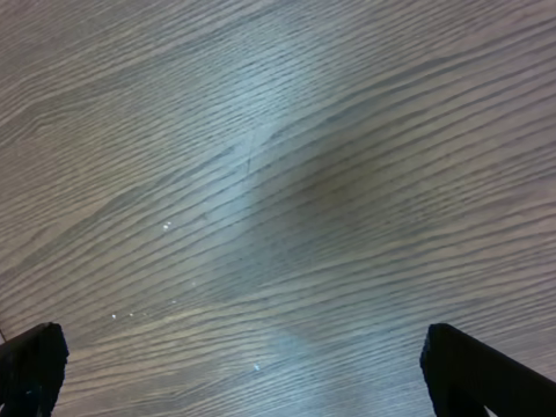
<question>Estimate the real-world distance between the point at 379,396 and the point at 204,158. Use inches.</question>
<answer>~10.3 inches</answer>
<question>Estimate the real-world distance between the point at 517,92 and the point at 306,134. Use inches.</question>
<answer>~6.1 inches</answer>
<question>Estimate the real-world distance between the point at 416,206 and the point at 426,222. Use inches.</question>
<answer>~0.6 inches</answer>
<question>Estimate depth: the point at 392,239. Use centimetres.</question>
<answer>~31.6 centimetres</answer>
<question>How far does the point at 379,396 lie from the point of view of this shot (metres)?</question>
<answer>~0.345 metres</answer>
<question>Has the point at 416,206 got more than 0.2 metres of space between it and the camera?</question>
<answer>yes</answer>
